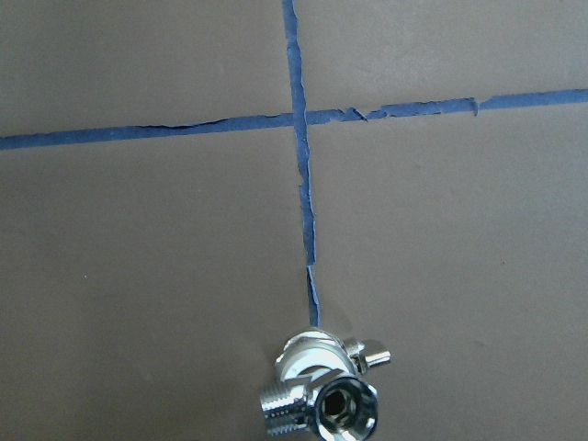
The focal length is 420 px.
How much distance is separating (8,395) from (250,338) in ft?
0.549

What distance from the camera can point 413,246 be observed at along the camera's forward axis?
0.294m

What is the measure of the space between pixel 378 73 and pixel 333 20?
53 mm

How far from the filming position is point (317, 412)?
190 millimetres

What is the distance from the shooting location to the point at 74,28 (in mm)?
318

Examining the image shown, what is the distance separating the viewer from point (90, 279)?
0.965 ft

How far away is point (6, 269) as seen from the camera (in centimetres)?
29.6

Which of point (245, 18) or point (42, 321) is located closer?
point (42, 321)

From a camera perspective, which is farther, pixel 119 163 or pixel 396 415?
pixel 119 163

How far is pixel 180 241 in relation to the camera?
0.974ft

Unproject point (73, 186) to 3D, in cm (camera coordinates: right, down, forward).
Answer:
(-15.8, -2.3, 30.3)

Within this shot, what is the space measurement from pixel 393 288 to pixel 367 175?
0.265 ft

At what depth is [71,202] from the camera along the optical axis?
301mm

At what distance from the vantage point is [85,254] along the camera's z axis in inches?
11.67

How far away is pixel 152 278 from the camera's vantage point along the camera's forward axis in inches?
11.56

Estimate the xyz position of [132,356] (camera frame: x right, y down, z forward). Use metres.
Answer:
(-0.110, 0.093, 0.287)

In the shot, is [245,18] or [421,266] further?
[245,18]

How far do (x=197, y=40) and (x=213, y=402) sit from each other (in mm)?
258

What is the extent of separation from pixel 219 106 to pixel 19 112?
0.481 feet

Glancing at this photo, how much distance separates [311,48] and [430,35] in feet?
0.289

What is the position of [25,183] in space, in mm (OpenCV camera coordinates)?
(-193, -26, 303)
